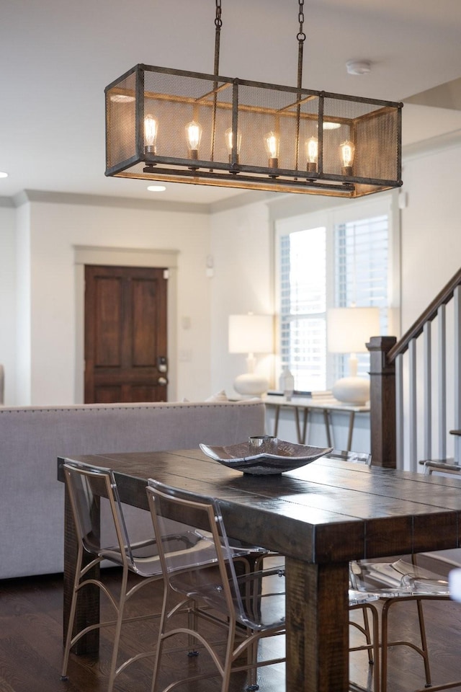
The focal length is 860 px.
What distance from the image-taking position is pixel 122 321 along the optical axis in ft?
30.3

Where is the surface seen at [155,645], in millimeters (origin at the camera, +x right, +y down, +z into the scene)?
(-298, 1198, 3434)

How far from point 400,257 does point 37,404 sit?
4027mm

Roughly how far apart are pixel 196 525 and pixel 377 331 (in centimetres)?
443

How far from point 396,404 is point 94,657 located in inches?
94.2

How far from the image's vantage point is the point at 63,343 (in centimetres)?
882

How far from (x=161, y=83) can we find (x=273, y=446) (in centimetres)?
144

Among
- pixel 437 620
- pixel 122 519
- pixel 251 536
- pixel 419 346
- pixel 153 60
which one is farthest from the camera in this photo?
pixel 419 346

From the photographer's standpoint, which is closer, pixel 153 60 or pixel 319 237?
pixel 153 60

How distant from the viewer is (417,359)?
6547 millimetres

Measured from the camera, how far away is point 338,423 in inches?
278

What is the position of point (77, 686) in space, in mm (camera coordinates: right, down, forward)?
(-543, 1208, 3045)

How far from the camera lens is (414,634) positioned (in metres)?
3.56

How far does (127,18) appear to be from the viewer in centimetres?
416

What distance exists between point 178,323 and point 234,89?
20.4 feet

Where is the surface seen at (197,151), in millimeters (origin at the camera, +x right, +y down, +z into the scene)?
(-127, -755, 3336)

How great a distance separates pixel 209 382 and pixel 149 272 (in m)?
1.40

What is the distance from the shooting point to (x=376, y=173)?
11.9 ft

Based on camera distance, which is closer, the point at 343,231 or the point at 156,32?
the point at 156,32

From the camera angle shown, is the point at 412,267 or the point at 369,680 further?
the point at 412,267

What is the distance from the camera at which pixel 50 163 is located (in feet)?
24.6

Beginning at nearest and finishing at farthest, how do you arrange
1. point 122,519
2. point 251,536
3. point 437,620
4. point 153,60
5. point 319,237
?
1. point 251,536
2. point 122,519
3. point 437,620
4. point 153,60
5. point 319,237

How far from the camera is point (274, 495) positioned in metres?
2.55
